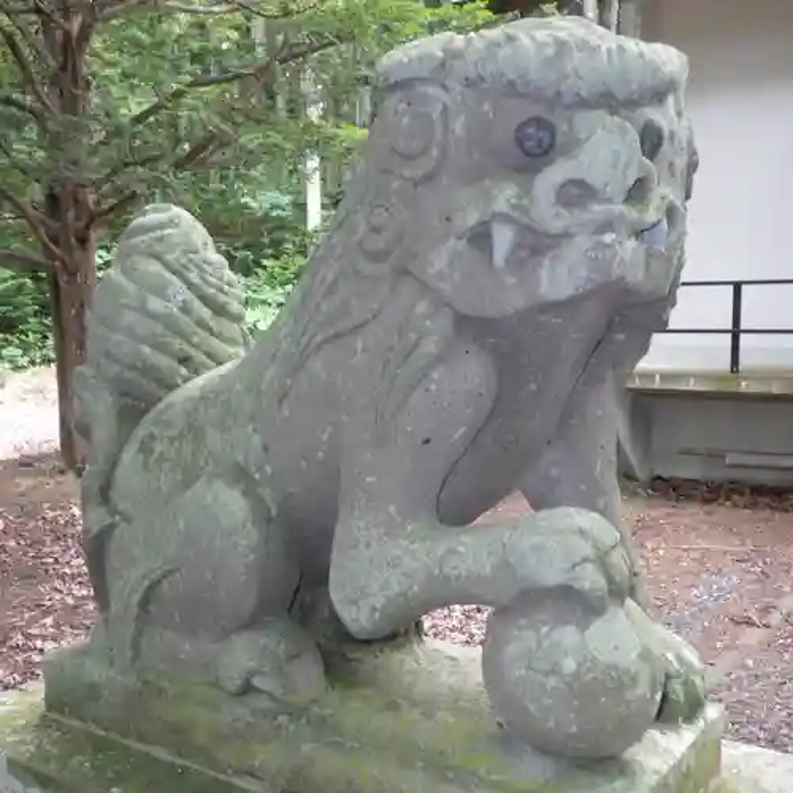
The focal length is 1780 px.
Wider than 0.4 m? I mean the stone sphere. Return a boolean. -> False
Give me the depth of the stone lion statue located at 413,400. Report lengths in meters. -> 2.02
